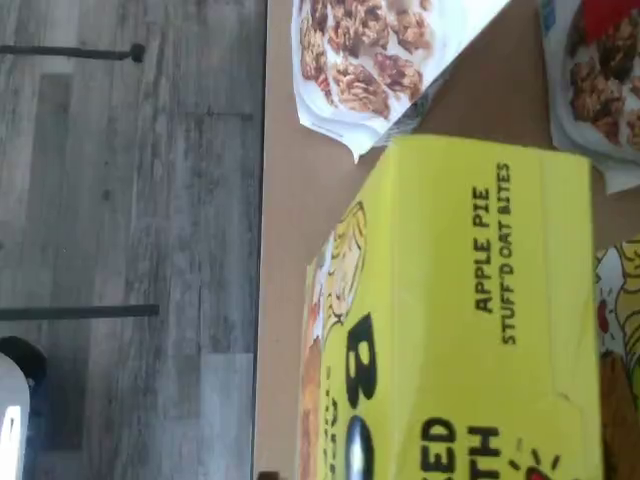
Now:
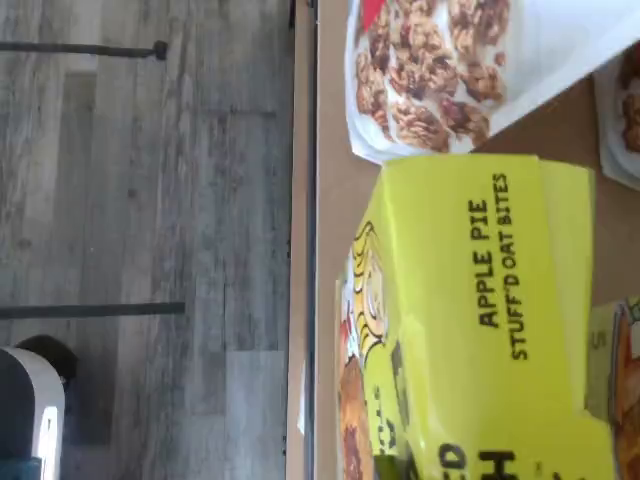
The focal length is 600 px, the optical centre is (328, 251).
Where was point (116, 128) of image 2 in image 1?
[91, 129]
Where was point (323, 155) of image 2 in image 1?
[270, 125]
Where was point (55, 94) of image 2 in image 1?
[30, 95]
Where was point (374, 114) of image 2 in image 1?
[317, 79]
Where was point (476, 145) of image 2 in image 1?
[413, 102]
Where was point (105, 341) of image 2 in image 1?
[77, 344]
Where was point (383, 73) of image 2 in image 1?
[322, 34]
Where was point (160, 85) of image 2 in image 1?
[136, 87]
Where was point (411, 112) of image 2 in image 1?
[350, 72]
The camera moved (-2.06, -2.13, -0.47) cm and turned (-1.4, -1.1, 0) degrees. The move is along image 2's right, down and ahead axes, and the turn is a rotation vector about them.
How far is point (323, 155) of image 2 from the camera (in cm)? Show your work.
In image 1: (270, 125)
Lens distortion: small
Corrected for the turn = (270, 125) rotated by (1.4, 1.1, 0) degrees = (281, 110)
Shift in y = 110 − 155 = -45 px
Pixels from centre = 110 − 251 = -141 px
Depth = (focal length × move down − pixels from centre × move ahead) ÷ shift = (600 × (-2.13) − (-141) × (-0.47)) ÷ (-45) = (-1278 − 66.27) ÷ (-45) = -1344.27 ÷ (-45) = 29.9 cm
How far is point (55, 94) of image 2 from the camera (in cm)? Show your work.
In image 1: (30, 95)
Lens distortion: small
Corrected for the turn = (30, 95) rotated by (1.4, 1.1, 0) degrees = (42, 81)
Shift in x = 42 − 55 = -13 px
Pixels from centre = 42 − 328 = -286 px
Depth = (focal length × move right − pixels from centre × move ahead) ÷ shift = (600 × (-2.06) − (-286) × (-0.47)) ÷ (-13) = (-1236 − 134.42) ÷ (-13) = -1370.42 ÷ (-13) = 105.4 cm
